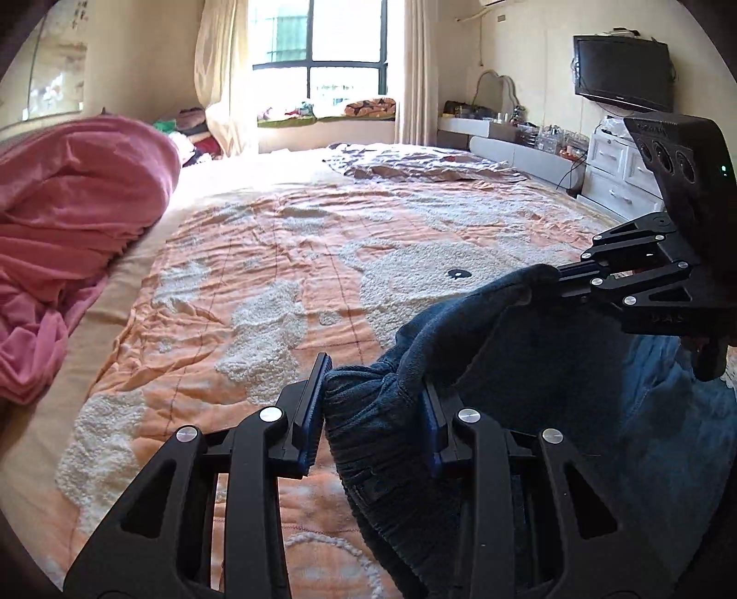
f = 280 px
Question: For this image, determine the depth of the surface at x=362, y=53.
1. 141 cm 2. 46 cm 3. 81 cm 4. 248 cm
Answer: 4.

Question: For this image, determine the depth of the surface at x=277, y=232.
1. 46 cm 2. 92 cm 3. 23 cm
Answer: 1.

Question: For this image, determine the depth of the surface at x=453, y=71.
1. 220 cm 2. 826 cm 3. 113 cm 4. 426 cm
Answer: 1.

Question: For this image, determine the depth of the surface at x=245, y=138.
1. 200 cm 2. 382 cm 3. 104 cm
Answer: 1.

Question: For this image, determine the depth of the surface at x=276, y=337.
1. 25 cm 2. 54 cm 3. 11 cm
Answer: 1.

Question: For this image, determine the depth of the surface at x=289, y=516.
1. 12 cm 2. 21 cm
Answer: 1.

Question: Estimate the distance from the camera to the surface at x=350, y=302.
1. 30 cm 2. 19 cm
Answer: 1.

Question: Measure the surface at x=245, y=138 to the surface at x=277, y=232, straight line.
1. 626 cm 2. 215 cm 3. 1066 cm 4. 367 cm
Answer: 2.

